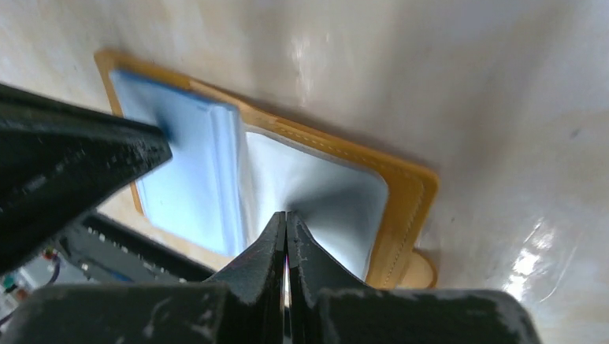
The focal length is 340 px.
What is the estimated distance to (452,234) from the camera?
0.386 ft

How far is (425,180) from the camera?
11.0 centimetres

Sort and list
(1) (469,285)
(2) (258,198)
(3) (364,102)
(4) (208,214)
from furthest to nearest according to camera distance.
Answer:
(4) (208,214) → (2) (258,198) → (1) (469,285) → (3) (364,102)

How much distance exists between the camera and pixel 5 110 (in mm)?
105

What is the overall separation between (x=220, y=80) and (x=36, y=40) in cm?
13.0

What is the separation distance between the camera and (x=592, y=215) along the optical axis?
0.092 meters

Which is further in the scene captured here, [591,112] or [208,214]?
[208,214]

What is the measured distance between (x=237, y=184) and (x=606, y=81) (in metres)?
0.129

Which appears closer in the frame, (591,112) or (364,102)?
(591,112)

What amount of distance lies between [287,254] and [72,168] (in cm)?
9.2

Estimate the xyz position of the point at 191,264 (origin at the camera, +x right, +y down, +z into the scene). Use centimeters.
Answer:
(-8.7, 7.1, 25.8)

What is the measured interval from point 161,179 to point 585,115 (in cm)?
17.6

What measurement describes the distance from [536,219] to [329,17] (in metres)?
0.084

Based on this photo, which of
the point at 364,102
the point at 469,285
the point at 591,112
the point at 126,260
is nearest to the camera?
the point at 591,112

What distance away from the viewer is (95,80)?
174mm

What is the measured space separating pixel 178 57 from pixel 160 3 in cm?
2.0

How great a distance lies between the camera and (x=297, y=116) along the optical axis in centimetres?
12.2

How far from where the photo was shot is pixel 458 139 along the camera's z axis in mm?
98

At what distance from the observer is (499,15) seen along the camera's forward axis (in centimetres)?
7.7

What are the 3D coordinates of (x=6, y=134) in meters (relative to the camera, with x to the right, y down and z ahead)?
(-0.096, -0.012, 0.106)

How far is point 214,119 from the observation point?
0.138m

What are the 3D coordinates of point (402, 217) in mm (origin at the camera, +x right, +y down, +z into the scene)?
(35, 16, 122)

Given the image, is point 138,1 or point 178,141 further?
point 178,141
